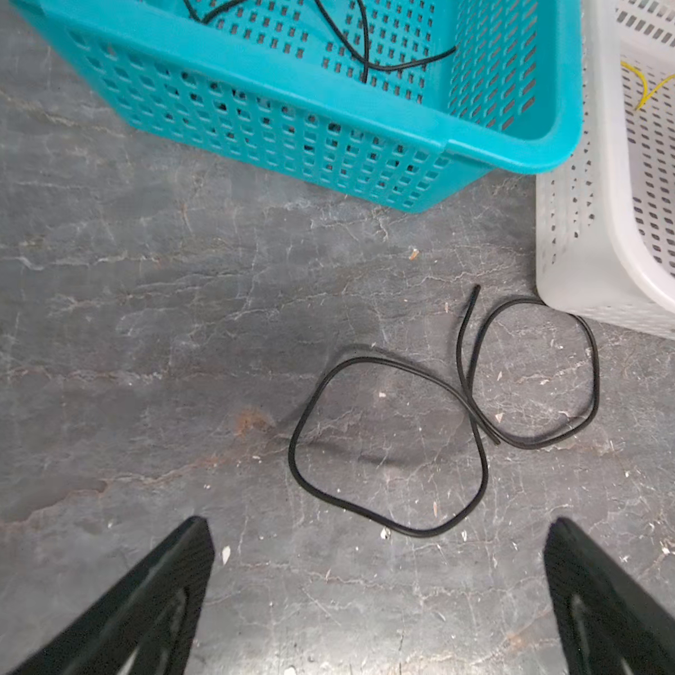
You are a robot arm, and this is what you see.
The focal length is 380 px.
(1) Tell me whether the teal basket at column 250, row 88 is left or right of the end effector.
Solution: left
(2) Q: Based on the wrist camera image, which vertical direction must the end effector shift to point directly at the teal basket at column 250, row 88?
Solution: up
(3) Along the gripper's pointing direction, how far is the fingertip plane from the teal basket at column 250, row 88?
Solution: 9.4 cm
